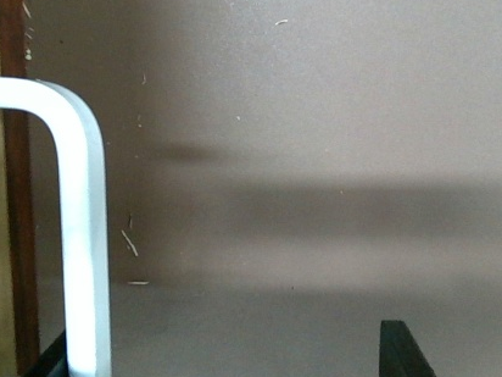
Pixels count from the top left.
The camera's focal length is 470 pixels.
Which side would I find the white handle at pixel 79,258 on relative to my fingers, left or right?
left
